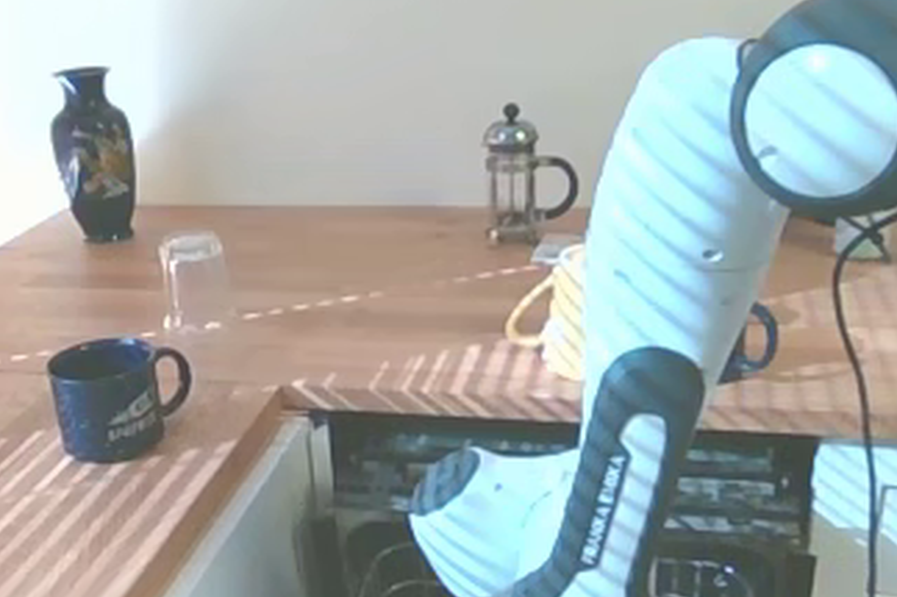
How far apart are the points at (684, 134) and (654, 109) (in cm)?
2.6
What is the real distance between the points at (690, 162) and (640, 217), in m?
0.04
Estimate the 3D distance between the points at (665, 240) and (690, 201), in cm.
2.8
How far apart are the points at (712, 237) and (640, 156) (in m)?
0.06
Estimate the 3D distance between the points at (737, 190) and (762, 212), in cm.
2.4
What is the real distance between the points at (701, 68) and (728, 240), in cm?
9.8
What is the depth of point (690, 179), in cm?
61.9
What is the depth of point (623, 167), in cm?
65.4
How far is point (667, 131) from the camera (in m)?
0.62
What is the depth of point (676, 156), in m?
0.62
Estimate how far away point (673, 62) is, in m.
0.62
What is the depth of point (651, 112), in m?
0.63
